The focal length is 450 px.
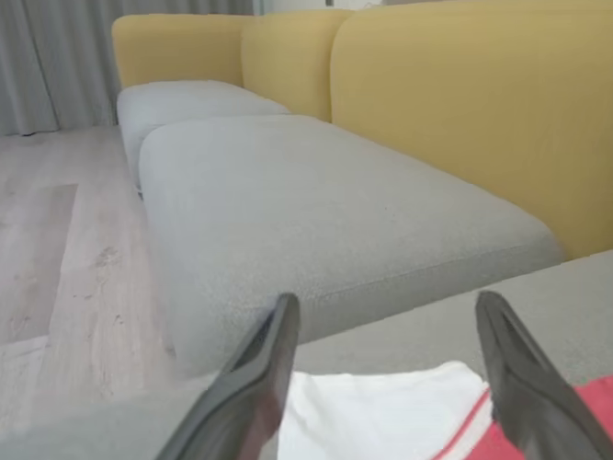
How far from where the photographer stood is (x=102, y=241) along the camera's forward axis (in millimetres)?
1515

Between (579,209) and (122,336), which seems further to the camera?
(122,336)

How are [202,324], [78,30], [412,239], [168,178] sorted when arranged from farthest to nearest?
[78,30] → [168,178] → [412,239] → [202,324]

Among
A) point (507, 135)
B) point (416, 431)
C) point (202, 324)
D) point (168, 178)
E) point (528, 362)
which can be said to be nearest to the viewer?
point (528, 362)

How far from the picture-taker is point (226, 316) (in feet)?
1.666

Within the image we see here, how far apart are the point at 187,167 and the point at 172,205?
152 mm

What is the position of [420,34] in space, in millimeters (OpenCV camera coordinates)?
(264, -452, 1046)

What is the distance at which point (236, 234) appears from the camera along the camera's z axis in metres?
0.633

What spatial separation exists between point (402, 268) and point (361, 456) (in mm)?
334

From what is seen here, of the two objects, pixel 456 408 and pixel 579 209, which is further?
pixel 579 209

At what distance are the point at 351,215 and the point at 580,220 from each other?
0.372 m

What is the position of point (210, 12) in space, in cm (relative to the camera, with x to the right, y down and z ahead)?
(-63.1, -145.8, 328.2)

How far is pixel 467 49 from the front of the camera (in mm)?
887

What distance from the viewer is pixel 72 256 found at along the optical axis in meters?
1.427

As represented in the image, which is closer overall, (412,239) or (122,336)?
(412,239)

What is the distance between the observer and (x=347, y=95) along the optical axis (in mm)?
1439

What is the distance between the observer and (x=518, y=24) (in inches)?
30.36

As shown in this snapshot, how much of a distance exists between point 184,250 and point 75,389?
449 millimetres

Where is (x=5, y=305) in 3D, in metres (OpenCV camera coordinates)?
(-0.719, 0.187, 1.185)

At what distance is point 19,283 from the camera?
4.218 feet

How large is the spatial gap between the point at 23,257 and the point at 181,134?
2.106 ft

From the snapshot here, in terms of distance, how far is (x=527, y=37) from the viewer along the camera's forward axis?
0.744 metres

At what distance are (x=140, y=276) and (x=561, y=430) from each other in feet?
4.317
